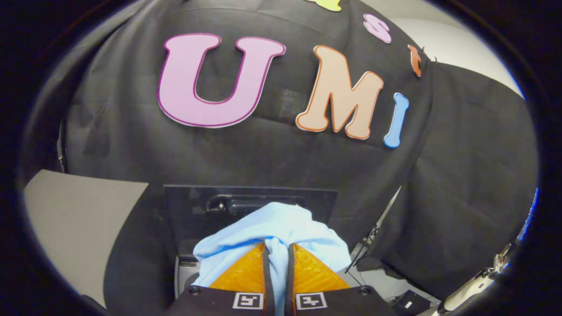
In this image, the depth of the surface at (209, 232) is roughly 11.4 inches.
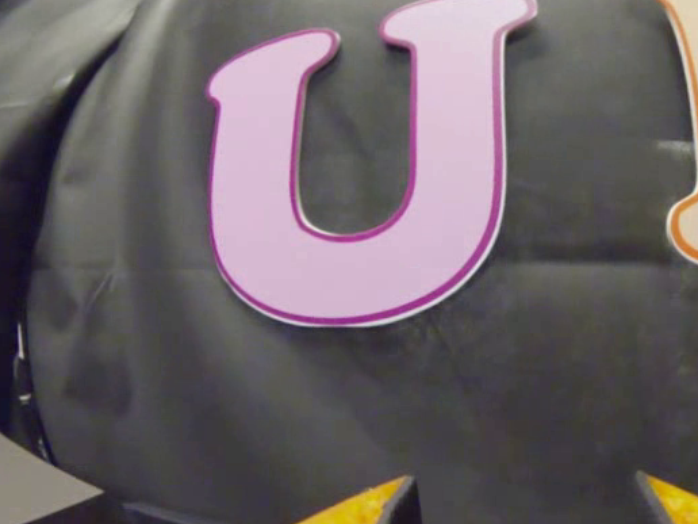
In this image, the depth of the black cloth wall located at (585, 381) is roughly 10.3 inches.
